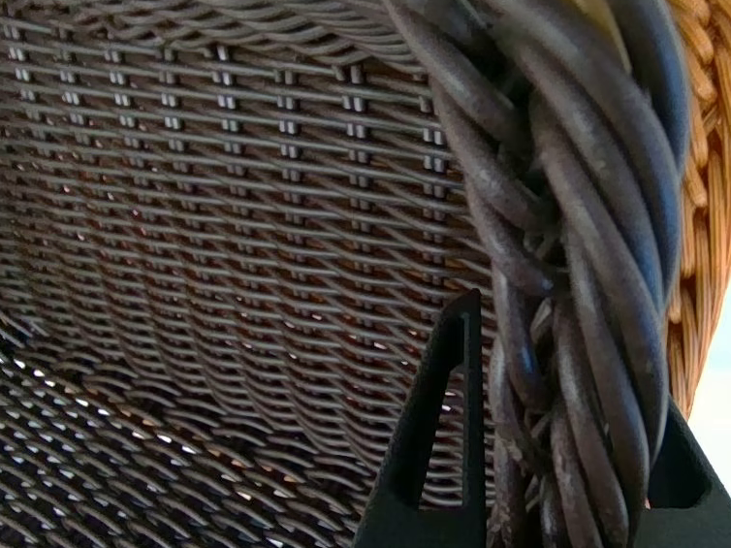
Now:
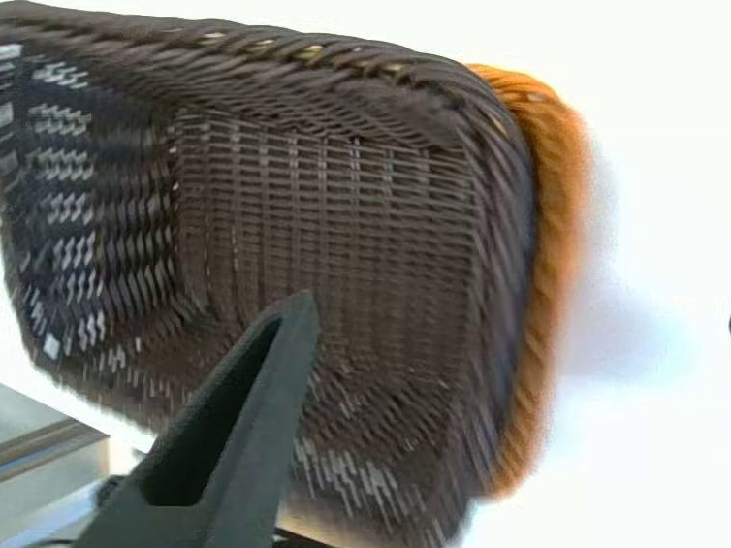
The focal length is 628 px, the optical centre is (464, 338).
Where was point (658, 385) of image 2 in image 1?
out of view
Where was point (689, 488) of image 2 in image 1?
out of view
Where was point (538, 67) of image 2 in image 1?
out of view
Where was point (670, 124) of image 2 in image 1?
out of view
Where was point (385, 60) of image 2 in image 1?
out of view
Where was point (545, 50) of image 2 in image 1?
out of view
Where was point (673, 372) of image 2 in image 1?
out of view
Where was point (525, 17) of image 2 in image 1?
out of view
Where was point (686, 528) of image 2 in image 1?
out of view
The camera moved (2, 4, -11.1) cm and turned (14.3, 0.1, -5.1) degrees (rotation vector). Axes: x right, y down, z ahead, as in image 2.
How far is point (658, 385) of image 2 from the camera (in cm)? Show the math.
Same point in image 1: out of view, so can't triangulate
Depth by eye ~ 37.5 cm
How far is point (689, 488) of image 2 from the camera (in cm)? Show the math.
Same point in image 1: out of view, so can't triangulate
Depth by eye ~ 37.9 cm
